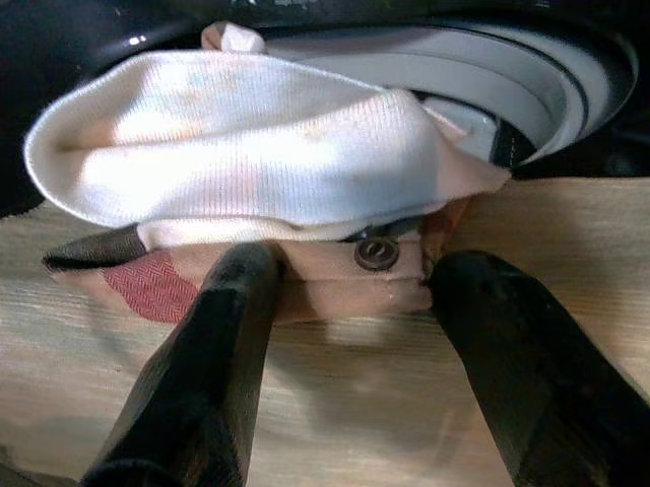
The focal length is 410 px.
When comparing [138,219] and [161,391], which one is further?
[138,219]

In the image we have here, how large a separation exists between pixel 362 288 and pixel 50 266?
9.3cm

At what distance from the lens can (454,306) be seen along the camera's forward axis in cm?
9.3

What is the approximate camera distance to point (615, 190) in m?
0.10

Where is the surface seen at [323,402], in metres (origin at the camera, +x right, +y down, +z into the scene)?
(-0.001, 0.051, 0.128)

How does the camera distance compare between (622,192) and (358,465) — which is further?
(358,465)

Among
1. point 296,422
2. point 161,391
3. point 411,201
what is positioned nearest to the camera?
point 161,391

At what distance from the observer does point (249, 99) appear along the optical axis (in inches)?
4.33

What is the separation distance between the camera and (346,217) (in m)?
0.10

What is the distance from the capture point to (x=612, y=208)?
0.10 m

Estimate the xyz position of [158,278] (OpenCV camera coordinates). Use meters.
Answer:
(-0.045, 0.011, 0.109)

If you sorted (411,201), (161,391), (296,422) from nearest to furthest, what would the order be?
1. (161,391)
2. (411,201)
3. (296,422)

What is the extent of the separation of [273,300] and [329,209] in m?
0.03

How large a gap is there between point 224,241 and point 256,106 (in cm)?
3.7

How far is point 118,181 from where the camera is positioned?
108 millimetres

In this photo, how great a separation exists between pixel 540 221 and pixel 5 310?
0.555ft

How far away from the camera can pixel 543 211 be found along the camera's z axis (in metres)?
0.10

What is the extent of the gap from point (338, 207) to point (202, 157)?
1.47 inches

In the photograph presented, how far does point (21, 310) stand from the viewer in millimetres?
138

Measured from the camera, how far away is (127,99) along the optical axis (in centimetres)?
10.9

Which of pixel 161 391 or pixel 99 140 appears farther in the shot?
pixel 99 140

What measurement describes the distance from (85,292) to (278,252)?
0.208ft

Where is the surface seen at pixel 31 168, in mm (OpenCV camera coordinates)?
(-77, -18, 106)
